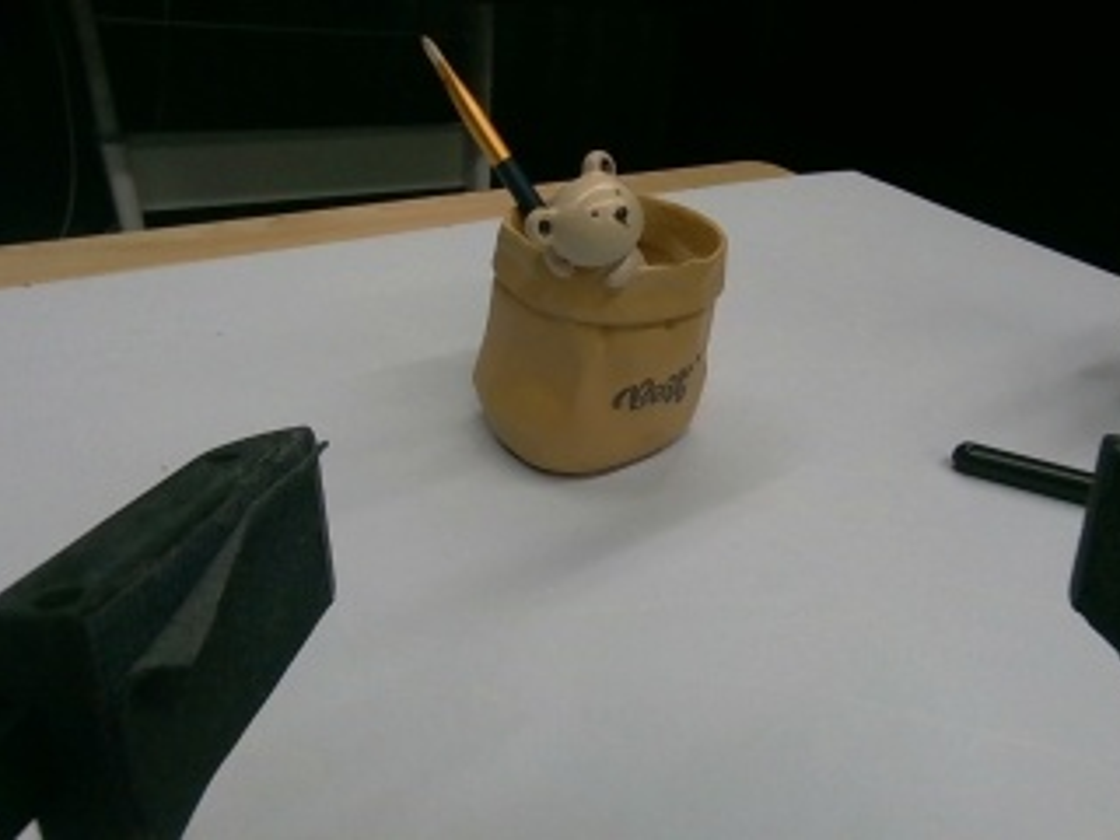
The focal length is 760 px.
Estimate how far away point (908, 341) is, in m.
0.395
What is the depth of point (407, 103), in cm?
168.1
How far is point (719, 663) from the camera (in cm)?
20.8
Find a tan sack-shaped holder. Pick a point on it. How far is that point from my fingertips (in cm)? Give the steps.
Where the fingertips would meet: pixel (688, 471), depth ≈ 11.4 cm
Tan sack-shaped holder: pixel (589, 369), depth ≈ 24.1 cm
Ahead = object depth − fingertip depth = 24.1 − 11.4 = 12.7 cm
Right of the fingertips ≈ -2.1 cm
Down from the fingertips ≈ -2.4 cm
Distance = √(ahead² + right² + down²) = √(12.7² + (-2.1)² + (-2.4)²) = 13.1 cm
